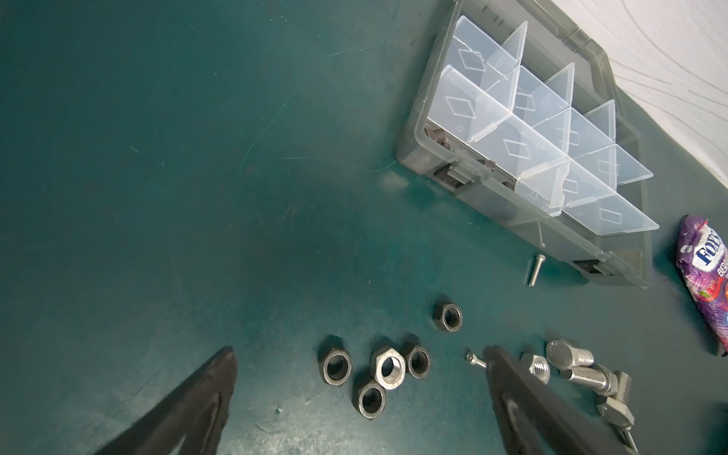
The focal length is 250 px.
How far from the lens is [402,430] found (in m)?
0.189

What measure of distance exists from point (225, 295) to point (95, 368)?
0.069 metres

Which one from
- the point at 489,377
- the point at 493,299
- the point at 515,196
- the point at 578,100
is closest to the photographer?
the point at 489,377

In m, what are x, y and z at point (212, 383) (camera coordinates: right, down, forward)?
(-0.046, 0.048, 0.080)

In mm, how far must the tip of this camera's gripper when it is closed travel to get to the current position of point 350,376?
105

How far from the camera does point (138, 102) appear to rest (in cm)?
17.3

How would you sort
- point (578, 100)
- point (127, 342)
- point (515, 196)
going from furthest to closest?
1. point (578, 100)
2. point (515, 196)
3. point (127, 342)

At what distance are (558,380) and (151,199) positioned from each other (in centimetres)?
38.1

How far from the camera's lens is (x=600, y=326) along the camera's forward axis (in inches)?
11.67

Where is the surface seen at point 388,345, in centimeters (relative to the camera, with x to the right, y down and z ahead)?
(2.2, 9.1, 20.0)

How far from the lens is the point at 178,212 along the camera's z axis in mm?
168

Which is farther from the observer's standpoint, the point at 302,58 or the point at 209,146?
the point at 302,58

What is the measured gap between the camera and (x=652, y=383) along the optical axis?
1.015 ft

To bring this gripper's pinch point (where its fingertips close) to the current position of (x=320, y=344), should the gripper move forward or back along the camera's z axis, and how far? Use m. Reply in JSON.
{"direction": "forward", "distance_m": 0.088}

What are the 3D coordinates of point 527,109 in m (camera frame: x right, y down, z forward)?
(0.184, -0.115, 0.280)

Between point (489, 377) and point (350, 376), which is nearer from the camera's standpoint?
point (489, 377)

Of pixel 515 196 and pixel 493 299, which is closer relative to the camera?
pixel 515 196

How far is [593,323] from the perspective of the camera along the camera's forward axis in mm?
294

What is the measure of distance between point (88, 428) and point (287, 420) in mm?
101

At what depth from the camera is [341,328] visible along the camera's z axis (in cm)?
18.9

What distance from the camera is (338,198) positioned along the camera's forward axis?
21.1 cm

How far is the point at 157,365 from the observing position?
5.80 inches

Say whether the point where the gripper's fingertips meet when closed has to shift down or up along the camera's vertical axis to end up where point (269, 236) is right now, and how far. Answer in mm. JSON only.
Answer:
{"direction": "up", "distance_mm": 40}

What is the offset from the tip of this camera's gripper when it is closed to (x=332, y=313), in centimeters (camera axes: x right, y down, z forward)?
(-1.9, 1.3, 9.6)

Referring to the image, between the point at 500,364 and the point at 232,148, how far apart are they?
0.199 metres

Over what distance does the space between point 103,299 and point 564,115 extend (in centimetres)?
40.2

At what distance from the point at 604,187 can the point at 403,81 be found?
225 millimetres
